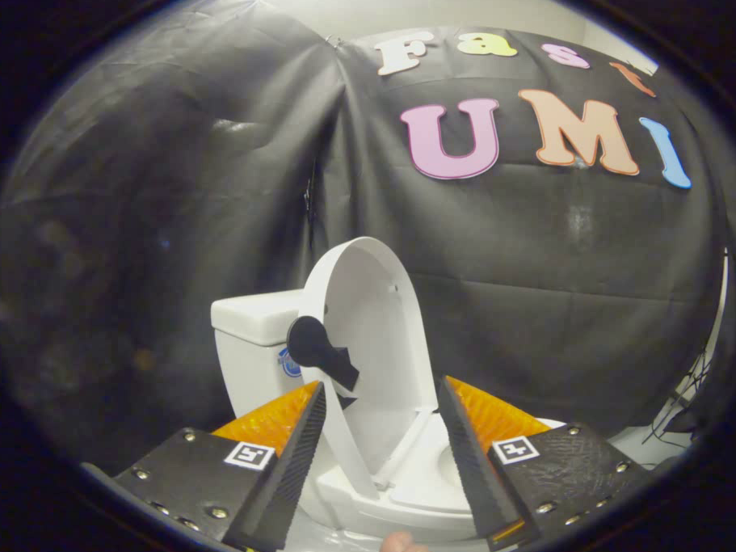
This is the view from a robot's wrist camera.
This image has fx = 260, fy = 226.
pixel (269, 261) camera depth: 637 millimetres.
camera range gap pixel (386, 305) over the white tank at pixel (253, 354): 215 millimetres.
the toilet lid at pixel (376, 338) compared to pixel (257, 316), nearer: Pixel (257, 316).
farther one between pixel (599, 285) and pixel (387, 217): Pixel (387, 217).
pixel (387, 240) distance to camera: 820 millimetres.
